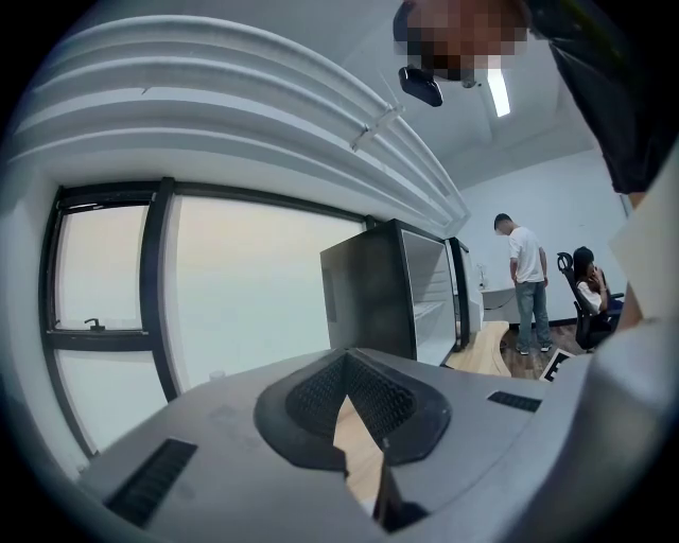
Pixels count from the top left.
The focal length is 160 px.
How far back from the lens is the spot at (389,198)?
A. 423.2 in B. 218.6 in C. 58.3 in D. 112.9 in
C
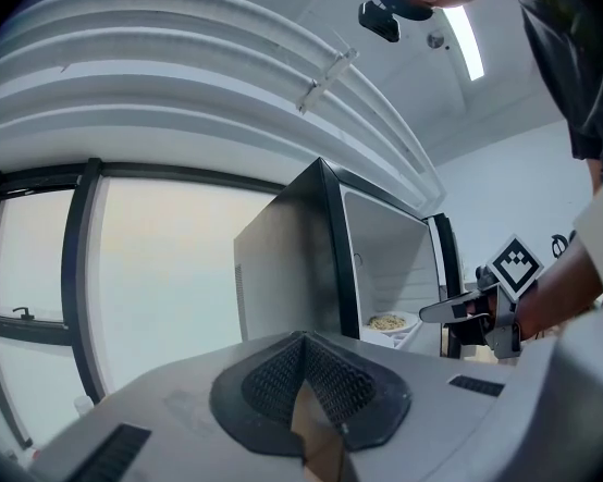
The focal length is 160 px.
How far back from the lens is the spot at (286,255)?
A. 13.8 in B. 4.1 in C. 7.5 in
C
